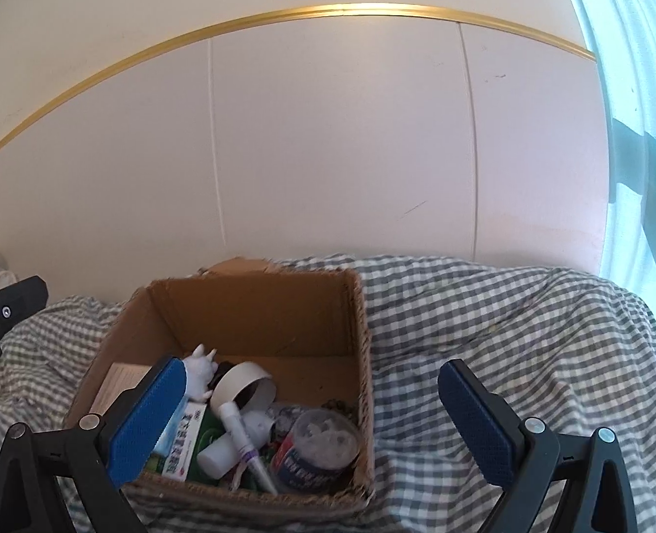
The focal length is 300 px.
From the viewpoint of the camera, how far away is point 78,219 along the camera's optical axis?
46.1 cm

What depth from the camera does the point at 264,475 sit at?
0.220 m

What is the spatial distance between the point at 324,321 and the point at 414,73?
14.70 inches

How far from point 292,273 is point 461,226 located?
0.281 metres

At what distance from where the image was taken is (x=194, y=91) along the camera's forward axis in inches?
15.19

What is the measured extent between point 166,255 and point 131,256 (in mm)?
85

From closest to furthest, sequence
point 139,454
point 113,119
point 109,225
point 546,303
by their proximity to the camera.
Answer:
point 139,454 < point 546,303 < point 113,119 < point 109,225

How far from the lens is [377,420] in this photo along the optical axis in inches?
12.75

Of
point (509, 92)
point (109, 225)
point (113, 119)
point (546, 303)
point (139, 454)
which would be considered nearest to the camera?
point (139, 454)

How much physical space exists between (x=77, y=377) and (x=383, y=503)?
49.2cm

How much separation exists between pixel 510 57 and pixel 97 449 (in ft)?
1.974

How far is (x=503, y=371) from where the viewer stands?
299 mm

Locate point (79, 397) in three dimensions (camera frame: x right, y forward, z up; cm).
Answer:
(-24.0, 20.0, -12.8)

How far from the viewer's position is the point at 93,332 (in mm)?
379

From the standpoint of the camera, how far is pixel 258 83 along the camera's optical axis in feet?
1.255

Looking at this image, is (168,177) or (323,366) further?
(168,177)

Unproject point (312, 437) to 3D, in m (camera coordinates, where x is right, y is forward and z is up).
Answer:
(-0.011, 0.220, -0.139)

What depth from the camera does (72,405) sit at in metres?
0.189

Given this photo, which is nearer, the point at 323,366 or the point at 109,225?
the point at 323,366

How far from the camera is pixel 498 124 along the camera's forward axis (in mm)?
382

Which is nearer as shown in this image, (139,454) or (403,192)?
(139,454)

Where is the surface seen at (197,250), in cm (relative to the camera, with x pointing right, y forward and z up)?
(-21.7, 47.2, 2.7)

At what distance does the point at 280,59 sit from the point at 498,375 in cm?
51.3
